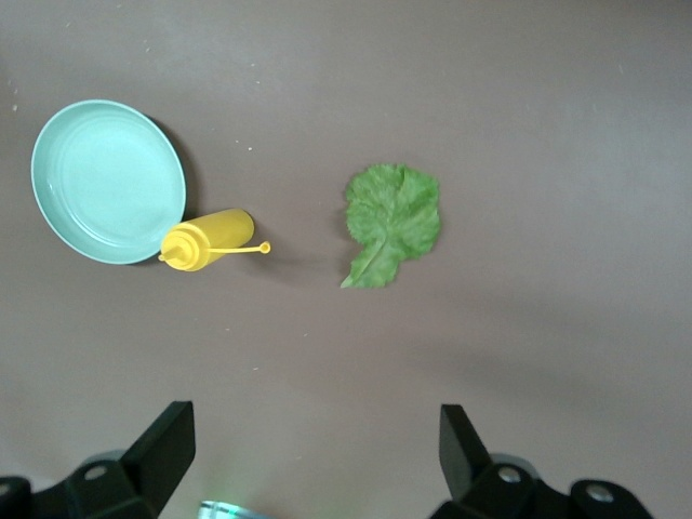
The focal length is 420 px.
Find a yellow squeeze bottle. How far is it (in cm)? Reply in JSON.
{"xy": [196, 242], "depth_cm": 39.0}
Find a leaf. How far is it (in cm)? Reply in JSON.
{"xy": [393, 216], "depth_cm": 50.2}
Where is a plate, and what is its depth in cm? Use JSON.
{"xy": [106, 170], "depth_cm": 52.8}
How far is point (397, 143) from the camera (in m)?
0.49
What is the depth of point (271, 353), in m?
0.57
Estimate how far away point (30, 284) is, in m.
0.58
